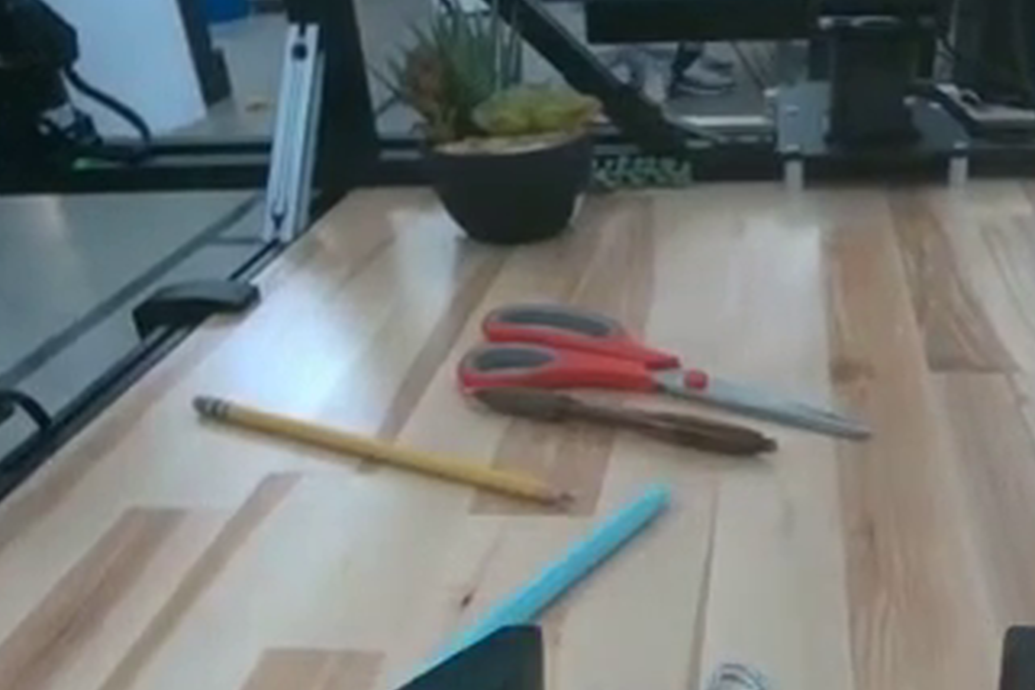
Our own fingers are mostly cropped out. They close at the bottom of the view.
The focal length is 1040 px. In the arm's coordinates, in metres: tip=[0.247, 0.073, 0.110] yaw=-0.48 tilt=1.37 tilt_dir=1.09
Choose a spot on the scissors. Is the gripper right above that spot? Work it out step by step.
Scissors: pixel (559, 346)
Going straight down, the gripper lands: below the image
Error right in the image ≈ -0.063 m
Error up in the image ≈ 0.349 m
Image right, in the arm's axes = (cos(yaw), sin(yaw)) = (cos(-0.48), sin(-0.48)) = (0.887, -0.462)
Image up, in the arm's axes = (-sin(yaw), cos(yaw)) = (0.462, 0.887)
Move = error right * image right + error up * image up = -0.063 * (0.887, -0.462) + 0.349 * (0.462, 0.887) = (0.105, 0.339) m
Target = tip + move = (0.247, 0.073) + (0.105, 0.339) = (0.352, 0.412) m
Distance to move = sqrt(0.105^2 + 0.339^2) = 0.355 m
Lined up (within 0.02 m)? 0.355 >= 0.02, so no
